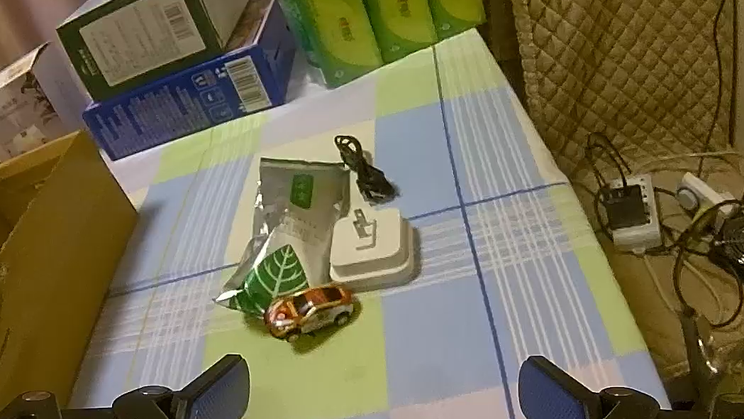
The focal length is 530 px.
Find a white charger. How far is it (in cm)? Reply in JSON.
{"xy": [374, 251], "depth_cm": 39.6}
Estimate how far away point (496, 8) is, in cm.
71.8
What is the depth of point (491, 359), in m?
0.335
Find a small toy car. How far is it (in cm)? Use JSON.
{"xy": [312, 307], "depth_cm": 37.0}
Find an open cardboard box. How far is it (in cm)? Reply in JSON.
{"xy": [32, 258], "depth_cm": 39.0}
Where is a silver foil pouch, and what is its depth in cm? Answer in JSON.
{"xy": [291, 236], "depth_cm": 41.7}
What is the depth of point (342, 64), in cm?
64.4
